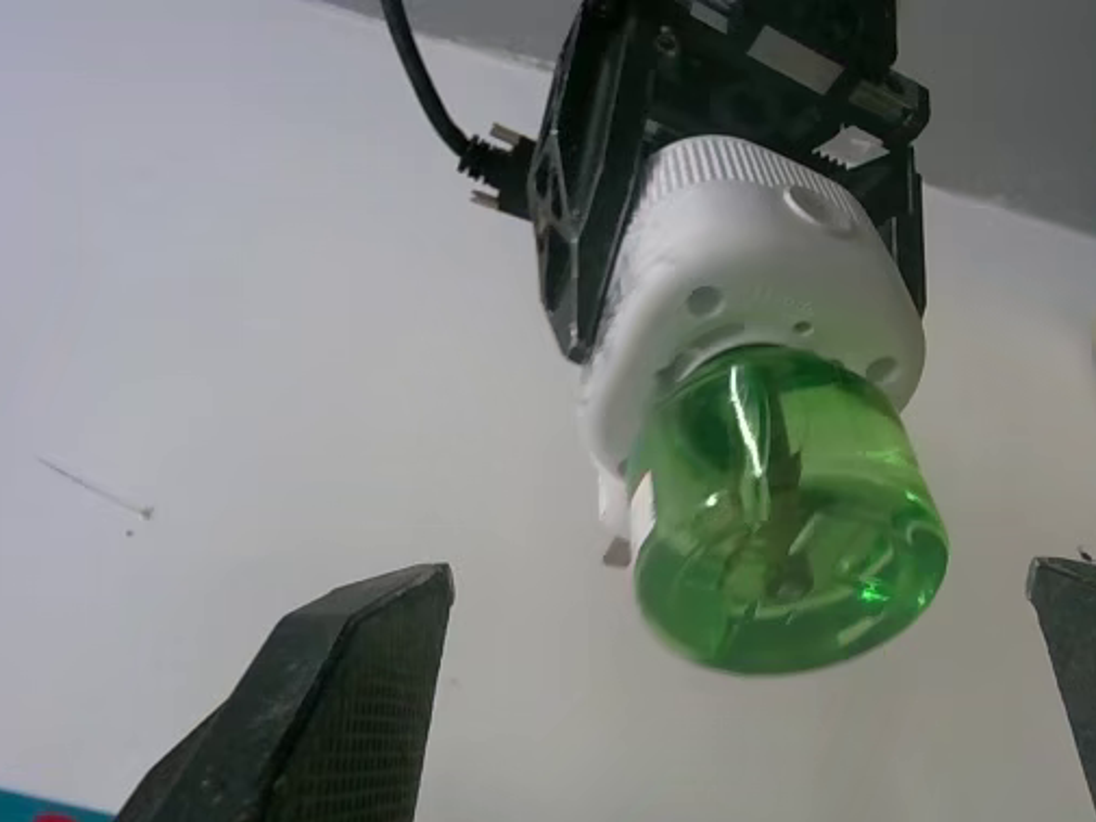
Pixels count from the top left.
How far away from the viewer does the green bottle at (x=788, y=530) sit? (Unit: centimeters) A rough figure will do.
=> The camera is 13 centimeters from the green bottle at (x=788, y=530).
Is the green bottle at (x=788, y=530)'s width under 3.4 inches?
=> Yes.
